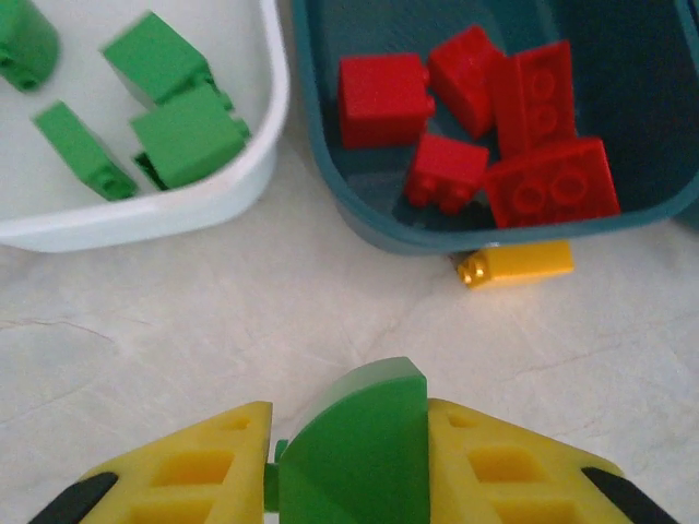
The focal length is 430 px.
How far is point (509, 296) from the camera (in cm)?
21.5
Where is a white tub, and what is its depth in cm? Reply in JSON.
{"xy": [164, 213], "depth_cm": 15.2}
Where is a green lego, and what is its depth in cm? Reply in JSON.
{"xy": [366, 459], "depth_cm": 7.6}
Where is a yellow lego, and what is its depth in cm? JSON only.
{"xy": [516, 263], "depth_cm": 18.6}
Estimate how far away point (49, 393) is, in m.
0.194
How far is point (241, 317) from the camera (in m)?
0.206
